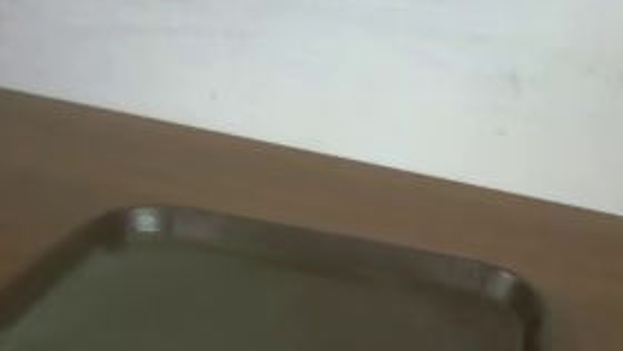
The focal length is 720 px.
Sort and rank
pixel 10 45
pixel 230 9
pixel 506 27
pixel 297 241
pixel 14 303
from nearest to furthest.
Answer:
pixel 14 303 → pixel 297 241 → pixel 506 27 → pixel 230 9 → pixel 10 45

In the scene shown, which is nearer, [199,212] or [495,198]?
[199,212]

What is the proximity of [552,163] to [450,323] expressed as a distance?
0.763ft

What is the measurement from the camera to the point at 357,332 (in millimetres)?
417

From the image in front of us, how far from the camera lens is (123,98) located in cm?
73.7

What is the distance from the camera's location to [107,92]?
0.742 metres

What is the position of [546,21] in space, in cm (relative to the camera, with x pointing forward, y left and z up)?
(56.5, -18.6, 12.2)

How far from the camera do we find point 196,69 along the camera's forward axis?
69.6 cm

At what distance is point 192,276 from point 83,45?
35.3cm

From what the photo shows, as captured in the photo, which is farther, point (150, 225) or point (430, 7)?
point (430, 7)

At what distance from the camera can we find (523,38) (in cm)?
57.6

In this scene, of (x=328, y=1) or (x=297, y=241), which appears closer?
(x=297, y=241)

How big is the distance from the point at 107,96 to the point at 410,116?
303 millimetres

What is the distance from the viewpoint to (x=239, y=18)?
0.663 metres

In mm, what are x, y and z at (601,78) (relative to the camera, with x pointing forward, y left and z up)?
(563, -233, 78)

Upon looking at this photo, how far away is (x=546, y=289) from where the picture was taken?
47.3 centimetres

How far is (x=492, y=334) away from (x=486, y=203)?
0.644 feet

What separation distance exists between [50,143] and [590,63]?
0.457 meters

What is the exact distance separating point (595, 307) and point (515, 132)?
0.193 metres

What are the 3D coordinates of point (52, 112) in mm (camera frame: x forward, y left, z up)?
(730, 242, 58)

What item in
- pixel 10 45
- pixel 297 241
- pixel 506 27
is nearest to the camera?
pixel 297 241

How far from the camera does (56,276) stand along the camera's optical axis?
1.496ft

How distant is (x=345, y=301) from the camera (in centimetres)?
44.7
